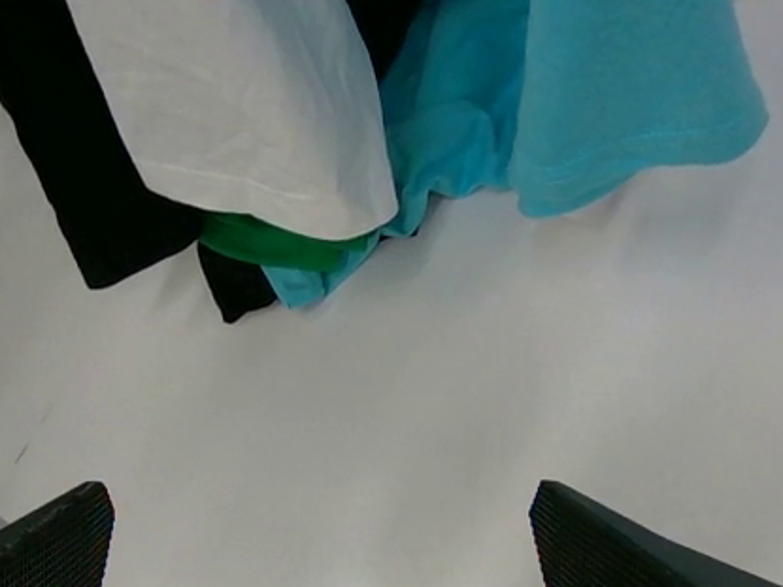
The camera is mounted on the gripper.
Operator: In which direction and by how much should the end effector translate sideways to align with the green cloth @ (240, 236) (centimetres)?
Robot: left 4.7 cm
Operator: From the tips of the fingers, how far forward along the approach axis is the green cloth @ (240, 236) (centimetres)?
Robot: around 27.3 cm
